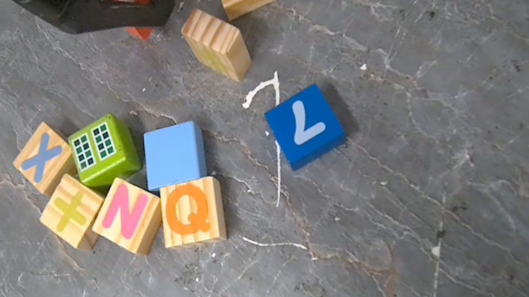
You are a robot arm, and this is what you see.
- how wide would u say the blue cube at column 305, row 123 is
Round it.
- Looks like 3cm.
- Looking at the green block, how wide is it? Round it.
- The green block: about 3cm.
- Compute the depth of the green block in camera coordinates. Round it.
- Its depth is about 23cm.
